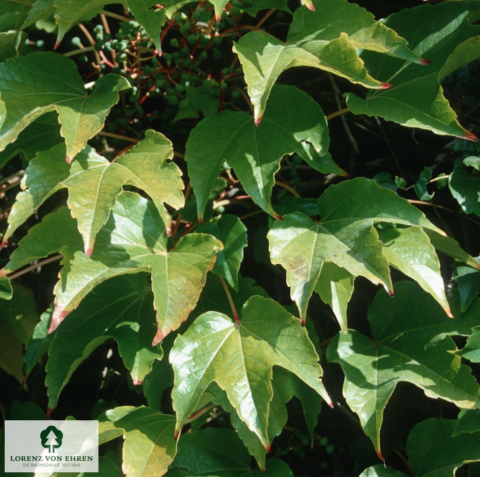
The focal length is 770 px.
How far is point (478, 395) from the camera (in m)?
0.569
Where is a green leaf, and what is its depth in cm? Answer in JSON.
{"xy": [100, 182], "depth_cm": 57.6}
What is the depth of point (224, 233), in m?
0.624
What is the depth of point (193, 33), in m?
0.700
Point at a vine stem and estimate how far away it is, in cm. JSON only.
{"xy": [34, 266], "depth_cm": 67.8}
